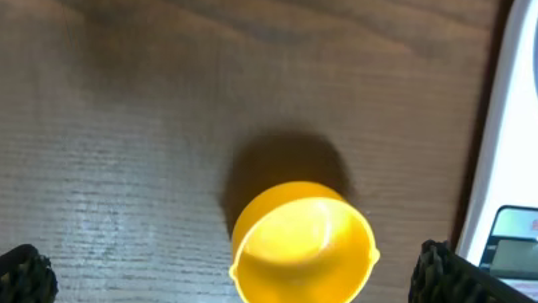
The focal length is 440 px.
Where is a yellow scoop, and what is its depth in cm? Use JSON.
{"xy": [304, 267], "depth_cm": 22.1}
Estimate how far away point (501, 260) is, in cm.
22.5
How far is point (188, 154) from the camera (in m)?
0.21
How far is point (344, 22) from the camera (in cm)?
21.3
